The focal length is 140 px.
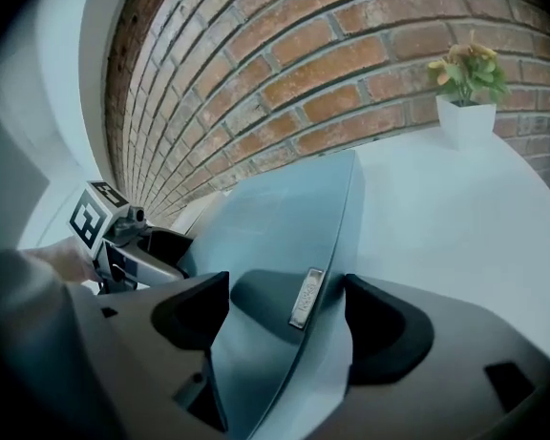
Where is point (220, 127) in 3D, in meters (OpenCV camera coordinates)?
(-0.142, -0.228, 0.312)

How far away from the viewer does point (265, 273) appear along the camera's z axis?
0.095m

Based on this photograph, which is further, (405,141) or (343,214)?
(405,141)

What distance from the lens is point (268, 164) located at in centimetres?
36.1

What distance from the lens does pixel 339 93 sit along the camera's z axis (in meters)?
0.176

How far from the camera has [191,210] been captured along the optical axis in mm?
399

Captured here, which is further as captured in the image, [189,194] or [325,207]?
[189,194]

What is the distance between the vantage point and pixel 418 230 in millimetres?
102

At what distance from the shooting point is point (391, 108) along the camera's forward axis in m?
0.157

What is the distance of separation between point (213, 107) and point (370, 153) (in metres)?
0.354

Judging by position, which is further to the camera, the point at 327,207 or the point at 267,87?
the point at 267,87

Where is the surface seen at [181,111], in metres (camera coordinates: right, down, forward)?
(-0.262, -0.288, 0.298)

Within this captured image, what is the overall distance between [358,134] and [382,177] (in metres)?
0.119

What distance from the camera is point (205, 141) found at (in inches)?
14.34

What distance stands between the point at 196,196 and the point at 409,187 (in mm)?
746

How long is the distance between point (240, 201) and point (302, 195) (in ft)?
0.256

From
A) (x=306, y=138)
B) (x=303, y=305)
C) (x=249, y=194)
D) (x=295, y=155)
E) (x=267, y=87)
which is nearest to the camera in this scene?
(x=303, y=305)

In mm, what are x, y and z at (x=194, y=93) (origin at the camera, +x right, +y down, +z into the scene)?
(-201, -296, 249)

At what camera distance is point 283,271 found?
88mm

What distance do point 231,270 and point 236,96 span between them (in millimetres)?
326

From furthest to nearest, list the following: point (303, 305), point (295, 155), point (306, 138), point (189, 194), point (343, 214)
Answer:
point (189, 194)
point (295, 155)
point (306, 138)
point (343, 214)
point (303, 305)

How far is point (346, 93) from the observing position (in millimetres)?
172

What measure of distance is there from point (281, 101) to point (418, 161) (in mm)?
257
